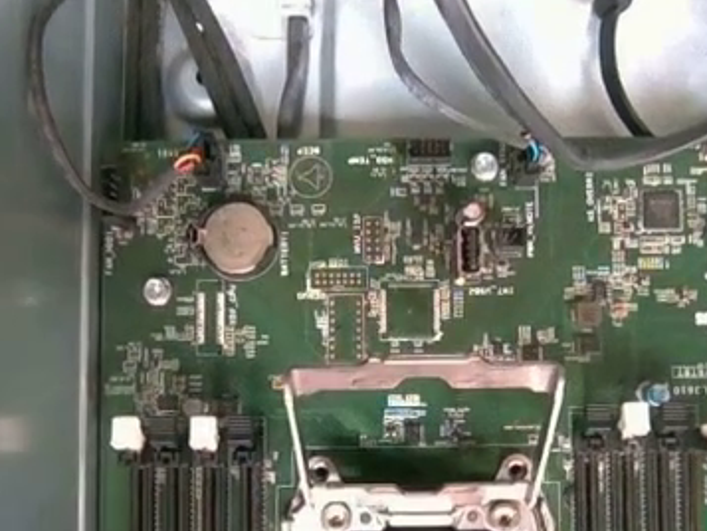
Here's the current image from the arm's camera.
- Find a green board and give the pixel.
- (x=369, y=262)
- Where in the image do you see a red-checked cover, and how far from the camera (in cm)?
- I can't find the red-checked cover in this picture.
